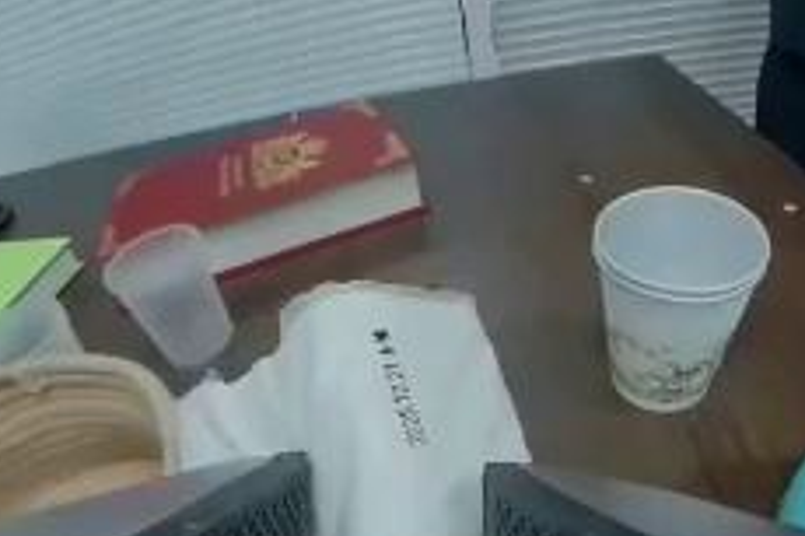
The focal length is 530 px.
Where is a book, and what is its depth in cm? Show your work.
Location: (334, 173)
Edges: (96, 253), (408, 149)
Size in the image = √((408 - 96)² + (253 - 149)²) = 329 px
Actual size ≈ 26.3 cm
Depth = focal length × actual size / size in the image = 530 × 26.3 / 329 = 42.4 cm
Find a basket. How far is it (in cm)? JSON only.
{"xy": [36, 436], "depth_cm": 22.9}
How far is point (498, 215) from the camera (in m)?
0.412
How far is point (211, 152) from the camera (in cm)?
51.0
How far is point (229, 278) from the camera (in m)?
0.409
